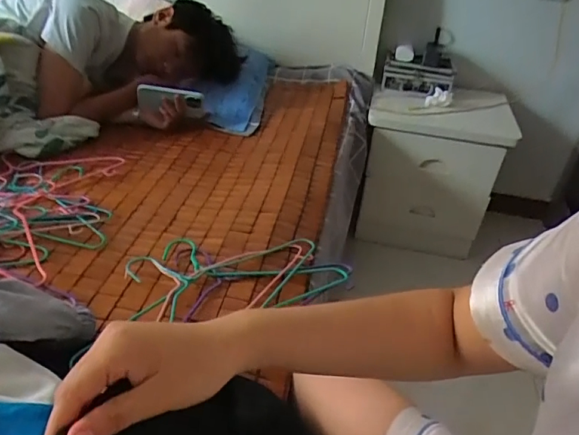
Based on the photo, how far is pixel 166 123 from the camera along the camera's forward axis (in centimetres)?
117.1

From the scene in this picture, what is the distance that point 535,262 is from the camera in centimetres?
30.6

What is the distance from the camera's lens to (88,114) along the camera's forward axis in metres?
1.164

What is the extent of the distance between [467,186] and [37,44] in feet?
3.923

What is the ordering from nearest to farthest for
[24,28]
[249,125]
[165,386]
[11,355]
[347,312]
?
1. [165,386]
2. [347,312]
3. [11,355]
4. [24,28]
5. [249,125]

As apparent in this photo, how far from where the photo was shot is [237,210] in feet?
3.082

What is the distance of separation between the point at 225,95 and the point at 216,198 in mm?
366

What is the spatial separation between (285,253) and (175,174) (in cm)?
34.8

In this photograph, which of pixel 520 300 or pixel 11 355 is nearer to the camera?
pixel 520 300

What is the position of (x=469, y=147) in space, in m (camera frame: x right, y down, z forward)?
(0.513, -0.200, 1.342)

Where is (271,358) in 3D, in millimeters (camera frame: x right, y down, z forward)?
(-13, 102, 340)

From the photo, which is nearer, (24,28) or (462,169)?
(24,28)

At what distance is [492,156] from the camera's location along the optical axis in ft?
4.458

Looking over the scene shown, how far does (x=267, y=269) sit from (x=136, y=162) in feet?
1.388

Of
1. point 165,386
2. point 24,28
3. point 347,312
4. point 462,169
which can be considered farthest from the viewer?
point 462,169

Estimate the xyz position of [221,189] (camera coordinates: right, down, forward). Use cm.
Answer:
(-14.6, -6.1, 100.4)

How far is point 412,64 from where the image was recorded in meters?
1.401

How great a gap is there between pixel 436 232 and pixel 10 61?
1.276 meters

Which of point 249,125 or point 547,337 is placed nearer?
point 547,337

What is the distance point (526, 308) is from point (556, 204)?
1528 millimetres

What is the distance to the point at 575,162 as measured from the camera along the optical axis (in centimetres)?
151.0

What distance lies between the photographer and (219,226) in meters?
0.897

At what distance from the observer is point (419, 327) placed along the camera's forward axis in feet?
1.257
